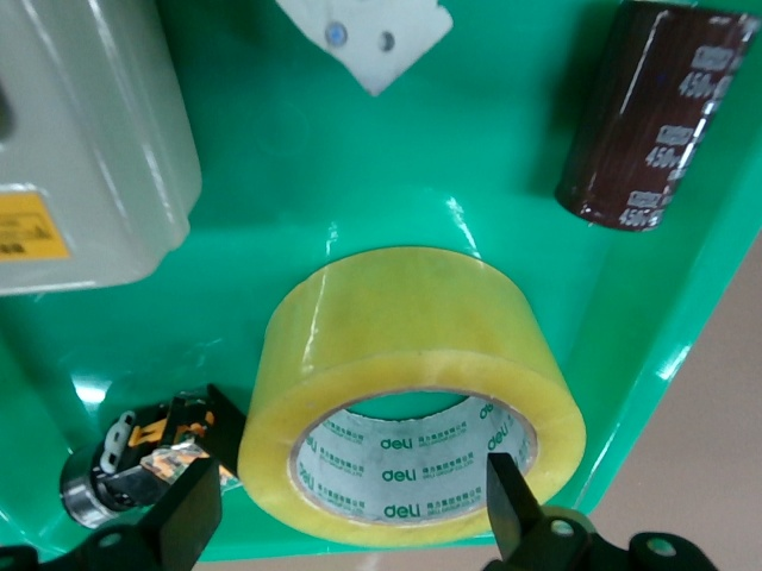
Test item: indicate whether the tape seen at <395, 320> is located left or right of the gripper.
I'm going with right.
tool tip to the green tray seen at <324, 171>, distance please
The green tray seen at <324, 171> is 102 mm away.
